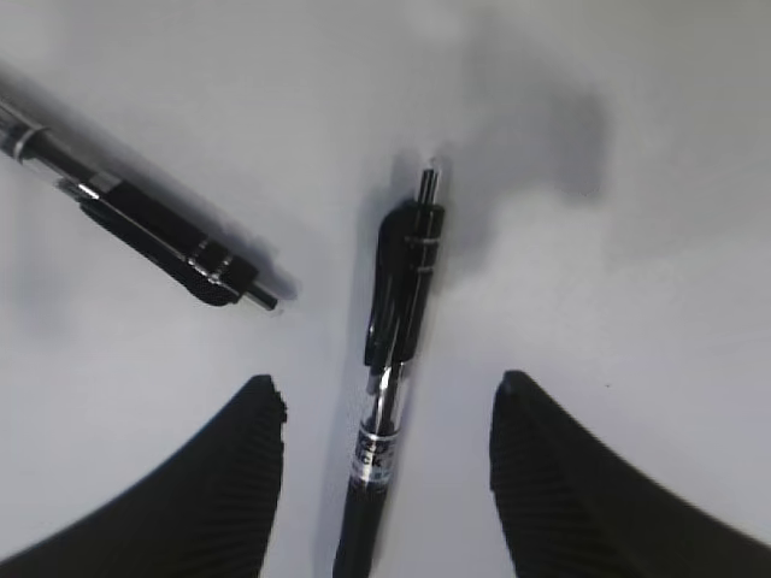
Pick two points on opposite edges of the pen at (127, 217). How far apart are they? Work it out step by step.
Actual size ≈ 1.4 cm
Edges: (116, 235), (145, 192)
Size in the image = √((145 − 116)² + (235 − 192)²) = 52 px
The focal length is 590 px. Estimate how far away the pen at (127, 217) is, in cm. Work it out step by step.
Distance from the camera = focal length × actual size ÷ size in the image = 590 × 1.4 ÷ 52 = 15.9 cm
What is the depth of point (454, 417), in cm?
17.4
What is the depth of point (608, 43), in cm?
14.2
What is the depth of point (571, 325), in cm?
16.3
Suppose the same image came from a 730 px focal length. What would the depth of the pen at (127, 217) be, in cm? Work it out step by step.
Distance from the camera = focal length × actual size ÷ size in the image = 730 × 1.4 ÷ 52 = 19.7 cm
